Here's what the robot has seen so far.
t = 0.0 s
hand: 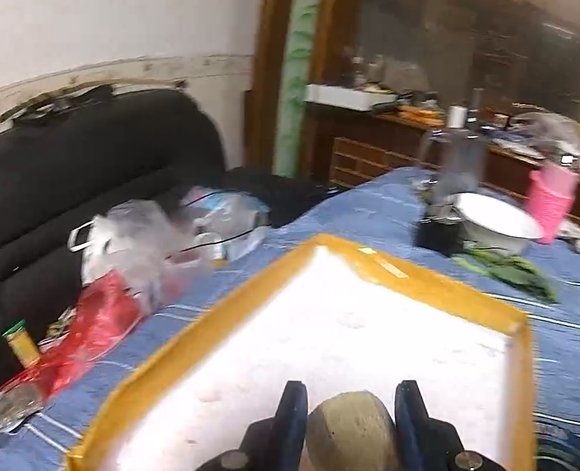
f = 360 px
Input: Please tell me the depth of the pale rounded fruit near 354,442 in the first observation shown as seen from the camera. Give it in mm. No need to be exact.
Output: The depth is 95 mm.
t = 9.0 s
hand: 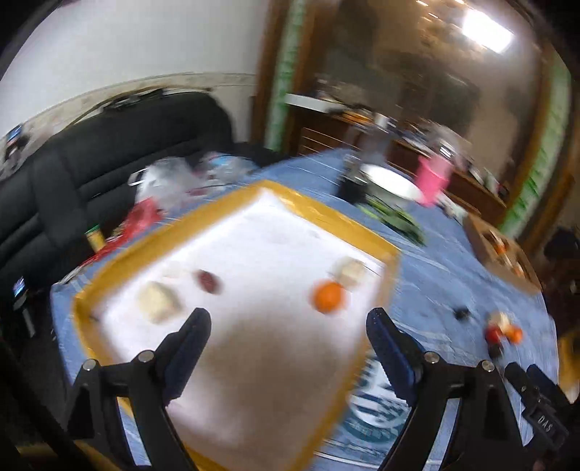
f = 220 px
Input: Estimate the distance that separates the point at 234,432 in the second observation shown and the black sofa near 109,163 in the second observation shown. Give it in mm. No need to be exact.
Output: 913 mm
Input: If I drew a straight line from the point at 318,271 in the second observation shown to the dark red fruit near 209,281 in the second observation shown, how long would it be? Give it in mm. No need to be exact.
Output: About 131 mm apart.
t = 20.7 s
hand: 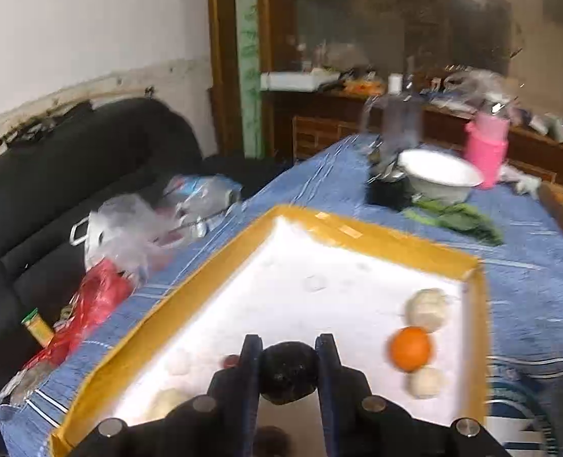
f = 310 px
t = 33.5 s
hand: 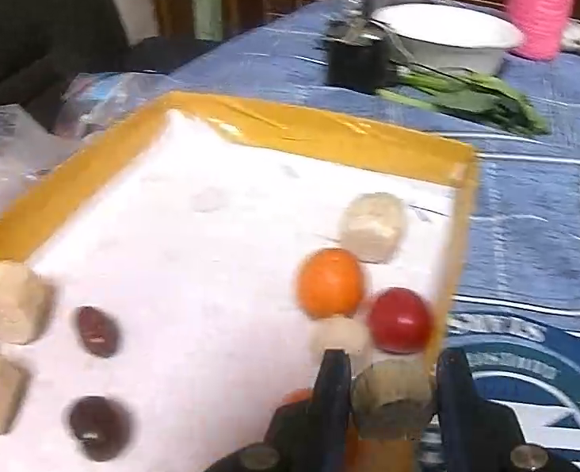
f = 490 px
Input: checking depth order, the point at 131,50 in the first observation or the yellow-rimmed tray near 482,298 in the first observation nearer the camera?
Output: That would be the yellow-rimmed tray near 482,298 in the first observation.
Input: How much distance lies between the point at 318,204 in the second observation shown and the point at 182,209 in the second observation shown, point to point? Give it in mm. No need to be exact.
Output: I'd say 206 mm.
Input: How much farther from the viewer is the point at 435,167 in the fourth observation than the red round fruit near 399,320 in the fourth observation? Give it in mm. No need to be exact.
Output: Roughly 93 mm farther from the camera.
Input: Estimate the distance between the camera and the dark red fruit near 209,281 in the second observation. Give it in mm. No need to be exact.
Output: It's roughly 213 mm from the lens.
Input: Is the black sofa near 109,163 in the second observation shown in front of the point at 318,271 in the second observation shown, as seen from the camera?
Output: Nope.
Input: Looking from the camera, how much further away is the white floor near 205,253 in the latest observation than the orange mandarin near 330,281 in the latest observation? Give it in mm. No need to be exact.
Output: 53 mm, approximately.
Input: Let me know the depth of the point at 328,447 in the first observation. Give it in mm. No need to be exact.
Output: That's 97 mm.
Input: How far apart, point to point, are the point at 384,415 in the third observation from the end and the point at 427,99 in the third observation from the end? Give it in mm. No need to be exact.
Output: Best guess: 1227 mm.
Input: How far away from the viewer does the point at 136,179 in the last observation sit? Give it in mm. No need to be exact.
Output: Roughly 327 mm from the viewpoint.
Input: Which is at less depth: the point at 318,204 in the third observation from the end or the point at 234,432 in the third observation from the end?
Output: The point at 234,432 in the third observation from the end.
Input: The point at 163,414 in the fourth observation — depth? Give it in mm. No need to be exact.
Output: 195 mm, roughly.
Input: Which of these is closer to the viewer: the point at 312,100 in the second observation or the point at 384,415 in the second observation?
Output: It's the point at 384,415 in the second observation.
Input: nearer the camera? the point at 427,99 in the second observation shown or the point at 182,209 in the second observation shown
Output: The point at 182,209 in the second observation shown.
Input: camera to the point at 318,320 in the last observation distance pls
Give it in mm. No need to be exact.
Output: The depth is 224 mm.
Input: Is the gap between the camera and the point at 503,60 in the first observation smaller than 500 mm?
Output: Nope.
